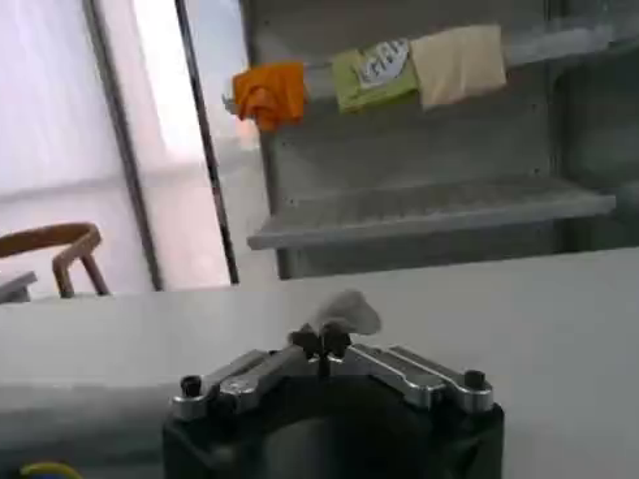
Estimate the distance that separates the surface at 581,229 and the surface at 484,129.
[A] 1.3 ft
[B] 6.6 ft
[C] 3.9 ft
[D] 2.3 ft
A

Looking at this photo, what's the depth of the surface at 400,263?
[A] 9.3 ft
[B] 4.8 ft
[C] 2.5 ft
[D] 1.3 ft
B

quick check: the surface at 581,229 or the surface at 91,98 closer to cam?
[A] the surface at 581,229
[B] the surface at 91,98
A

Find the real distance, not the image one, between the surface at 612,313 and the surface at 400,263.
[A] 1.6 ft
[B] 3.5 ft
B

distance from camera to the surface at 484,129?
[A] 4.4 ft
[B] 10.7 ft
[C] 6.9 ft
[D] 2.9 ft
A

What depth would a depth sensor at the camera report for the surface at 391,111?
[A] 2.4 ft
[B] 8.5 ft
[C] 1.3 ft
[D] 4.5 ft
D

For the surface at 298,128 and the surface at 612,313, how much farther from the camera is the first?
[A] 5.6 ft
[B] 2.1 ft
[C] 3.4 ft
C

